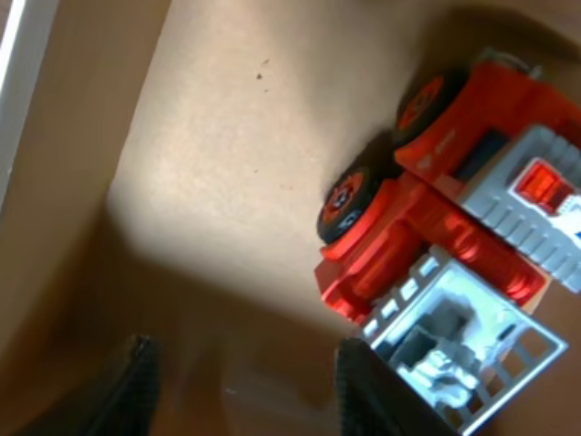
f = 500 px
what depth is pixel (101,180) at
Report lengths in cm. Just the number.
18.0
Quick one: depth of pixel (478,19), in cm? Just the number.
18.1
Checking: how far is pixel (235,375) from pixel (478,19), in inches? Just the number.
6.9
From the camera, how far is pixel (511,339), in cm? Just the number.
14.4
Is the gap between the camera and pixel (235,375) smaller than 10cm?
no
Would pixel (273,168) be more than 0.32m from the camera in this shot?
no
